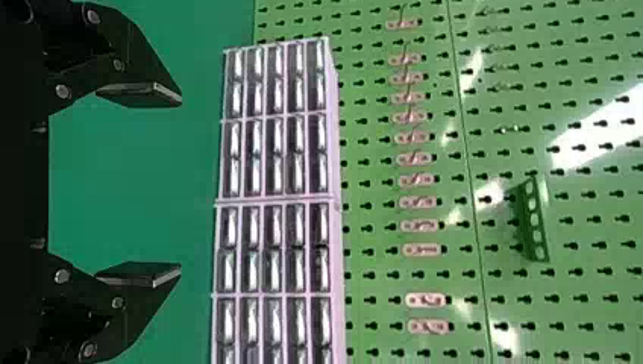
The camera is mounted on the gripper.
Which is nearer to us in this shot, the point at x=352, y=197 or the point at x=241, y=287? point at x=241, y=287
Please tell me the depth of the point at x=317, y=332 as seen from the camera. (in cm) 54.5
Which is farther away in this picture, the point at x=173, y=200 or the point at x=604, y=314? point at x=604, y=314
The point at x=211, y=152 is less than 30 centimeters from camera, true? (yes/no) No.
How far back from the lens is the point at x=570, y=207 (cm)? 64.7
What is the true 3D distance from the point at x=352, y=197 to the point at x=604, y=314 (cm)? 51.7
